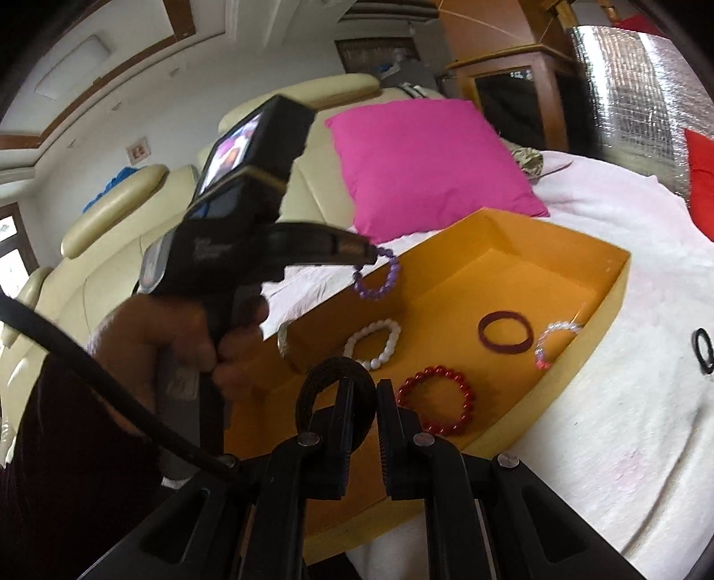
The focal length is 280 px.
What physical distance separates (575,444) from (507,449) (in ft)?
0.170

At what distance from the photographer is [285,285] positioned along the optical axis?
514 mm

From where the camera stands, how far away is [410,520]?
13.6 centimetres

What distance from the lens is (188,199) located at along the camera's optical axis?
704 mm

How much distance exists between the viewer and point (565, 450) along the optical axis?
12.8cm

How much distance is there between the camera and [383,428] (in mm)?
85

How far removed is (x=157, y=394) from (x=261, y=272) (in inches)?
3.17

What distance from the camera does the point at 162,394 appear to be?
10.2 centimetres

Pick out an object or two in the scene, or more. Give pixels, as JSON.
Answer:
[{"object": "open orange box", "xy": [618, 285]}, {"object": "black ring", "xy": [327, 377]}, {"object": "red bead bracelet", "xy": [435, 406]}, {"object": "silver bangle", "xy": [283, 343]}, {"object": "dark red band", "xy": [504, 332]}, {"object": "purple bracelet", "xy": [379, 278]}]

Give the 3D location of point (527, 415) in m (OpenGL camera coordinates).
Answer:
(0.099, -0.061, -0.134)

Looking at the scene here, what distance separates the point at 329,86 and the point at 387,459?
906 mm

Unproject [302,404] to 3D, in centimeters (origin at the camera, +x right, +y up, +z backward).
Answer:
(-2.8, -4.4, -12.6)

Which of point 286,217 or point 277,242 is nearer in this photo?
point 277,242

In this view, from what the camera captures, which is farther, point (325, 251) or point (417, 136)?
point (417, 136)

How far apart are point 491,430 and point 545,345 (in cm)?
12.0

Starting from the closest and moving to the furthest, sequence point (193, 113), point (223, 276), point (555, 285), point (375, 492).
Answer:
point (223, 276) → point (375, 492) → point (555, 285) → point (193, 113)

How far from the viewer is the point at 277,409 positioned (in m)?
0.253

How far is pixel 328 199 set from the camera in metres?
0.559
